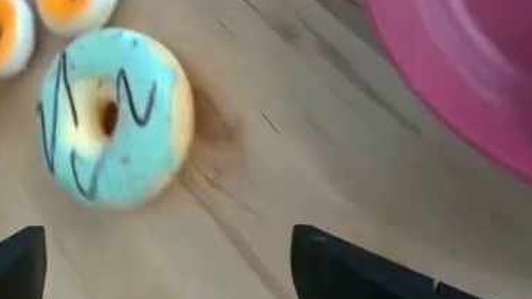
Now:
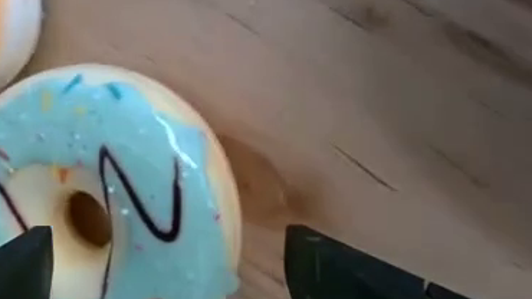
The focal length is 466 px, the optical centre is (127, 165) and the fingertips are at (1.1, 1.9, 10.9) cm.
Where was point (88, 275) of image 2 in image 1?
[100, 145]
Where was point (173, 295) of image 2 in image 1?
[137, 158]
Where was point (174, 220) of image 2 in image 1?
[146, 114]
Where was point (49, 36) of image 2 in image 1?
[119, 13]
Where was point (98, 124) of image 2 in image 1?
[123, 57]
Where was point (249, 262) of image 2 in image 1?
[193, 164]
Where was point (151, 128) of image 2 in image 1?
[148, 64]
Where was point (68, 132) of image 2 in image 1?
[106, 59]
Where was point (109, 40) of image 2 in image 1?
[151, 21]
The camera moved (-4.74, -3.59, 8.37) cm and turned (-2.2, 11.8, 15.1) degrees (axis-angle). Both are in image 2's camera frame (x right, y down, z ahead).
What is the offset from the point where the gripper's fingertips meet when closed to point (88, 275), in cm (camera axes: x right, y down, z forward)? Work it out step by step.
Same point in image 1: (100, 145)
Lens distortion: small
With the camera's turn undone = (100, 145) rotated by (2.2, -11.8, -15.1) degrees = (-5, 147)
Disparity in y = 147 - 275 = -128 px
Pixels from centre = 147 - 165 = -18 px
Depth = (focal length · move down - pixels from centre · move ahead) / disparity = (466 · (-3.59) - (-18) · 8.37) / (-128) = (-1672.94 - (-150.66)) / (-128) = -1522.28 / (-128) = 11.9 cm
Right of the camera = (x - centre x) · depth / focal length = (88 - 127) · 11.9 / 466 = -1.0 cm
Down from the camera = (y - centre y) · depth / focal length = (275 - 165) · 11.9 / 466 = 2.8 cm
Offset = (right, down, depth) - fingertips = (-1.0, 2.8, 11.9) - (1.1, 1.9, 10.9) = (-2.1, 0.9, 1.0) cm
Between the fingers? maybe
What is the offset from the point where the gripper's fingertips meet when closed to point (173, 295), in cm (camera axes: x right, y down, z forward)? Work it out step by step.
Same point in image 1: (137, 158)
Lens distortion: small
With the camera's turn undone = (137, 158) rotated by (2.2, -11.8, -15.1) degrees = (36, 150)
Disparity in y = 150 - 295 = -145 px
Pixels from centre = 150 - 165 = -15 px
Depth = (focal length · move down - pixels from centre · move ahead) / disparity = (466 · (-3.59) - (-15) · 8.37) / (-145) = (-1672.94 - (-125.55)) / (-145) = -1547.39 / (-145) = 10.7 cm
Right of the camera = (x - centre x) · depth / focal length = (173 - 127) · 10.7 / 466 = 1.1 cm
Down from the camera = (y - centre y) · depth / focal length = (295 - 165) · 10.7 / 466 = 3.0 cm
Offset = (right, down, depth) - fingertips = (1.1, 3.0, 10.7) - (1.1, 1.9, 10.9) = (0.0, 1.1, -0.2) cm
Between the fingers? yes
